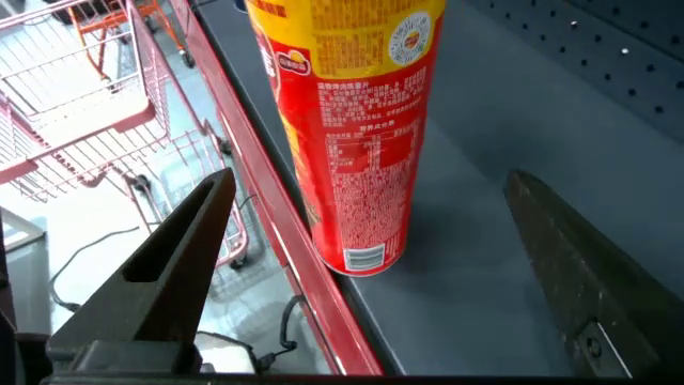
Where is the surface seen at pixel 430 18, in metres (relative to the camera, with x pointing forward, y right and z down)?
(0.091, 0.023, -0.045)

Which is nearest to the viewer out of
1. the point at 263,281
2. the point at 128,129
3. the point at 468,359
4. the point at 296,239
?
the point at 468,359

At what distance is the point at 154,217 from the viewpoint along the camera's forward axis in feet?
4.163

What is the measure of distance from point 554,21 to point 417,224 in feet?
0.782

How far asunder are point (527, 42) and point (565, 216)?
328 mm

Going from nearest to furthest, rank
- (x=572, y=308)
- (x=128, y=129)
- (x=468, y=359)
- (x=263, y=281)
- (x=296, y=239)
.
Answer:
(x=572, y=308) → (x=468, y=359) → (x=296, y=239) → (x=128, y=129) → (x=263, y=281)

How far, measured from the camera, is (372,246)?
0.611ft

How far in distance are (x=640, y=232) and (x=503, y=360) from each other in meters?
0.133

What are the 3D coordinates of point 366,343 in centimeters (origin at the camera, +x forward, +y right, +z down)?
(21.4, 1.5, 9.2)

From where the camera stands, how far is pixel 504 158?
0.279m

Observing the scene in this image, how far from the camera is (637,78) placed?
28.1cm

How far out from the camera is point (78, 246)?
127.1cm

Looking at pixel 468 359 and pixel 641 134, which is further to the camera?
pixel 641 134

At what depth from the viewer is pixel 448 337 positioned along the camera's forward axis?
8.32 inches

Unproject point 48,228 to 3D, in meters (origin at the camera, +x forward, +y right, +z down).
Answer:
(1.328, -1.098, 0.137)

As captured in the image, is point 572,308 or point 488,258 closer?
point 572,308

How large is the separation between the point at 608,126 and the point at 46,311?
60.81 inches

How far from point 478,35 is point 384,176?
30.3cm

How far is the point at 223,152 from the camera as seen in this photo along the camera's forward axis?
127.6 centimetres

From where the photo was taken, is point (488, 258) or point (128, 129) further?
point (128, 129)

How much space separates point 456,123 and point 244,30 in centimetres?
26.1

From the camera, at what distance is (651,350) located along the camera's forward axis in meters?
0.064

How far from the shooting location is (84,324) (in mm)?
68
